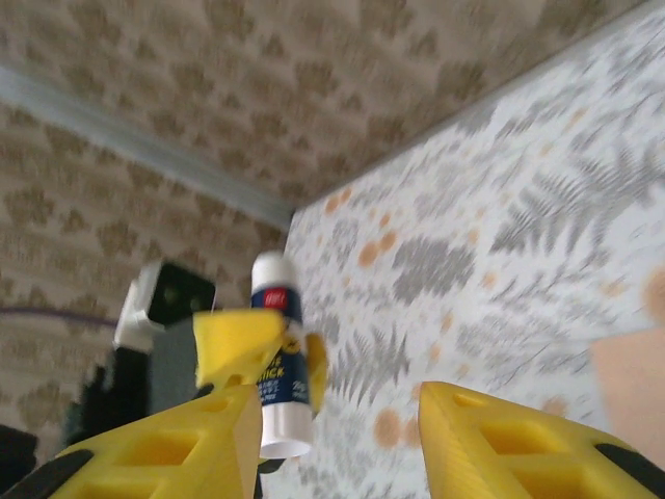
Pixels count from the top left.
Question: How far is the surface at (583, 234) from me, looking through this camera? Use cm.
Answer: It's about 34.2 centimeters away.

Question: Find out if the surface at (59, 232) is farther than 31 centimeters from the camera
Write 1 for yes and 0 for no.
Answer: 1

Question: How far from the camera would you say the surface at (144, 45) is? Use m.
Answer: The surface at (144, 45) sits about 0.575 meters away.

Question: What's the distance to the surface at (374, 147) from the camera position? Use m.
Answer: Roughly 0.680 meters.

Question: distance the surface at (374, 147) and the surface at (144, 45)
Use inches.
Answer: The distance is about 14.7 inches.

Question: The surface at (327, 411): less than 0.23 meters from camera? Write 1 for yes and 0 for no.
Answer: 0

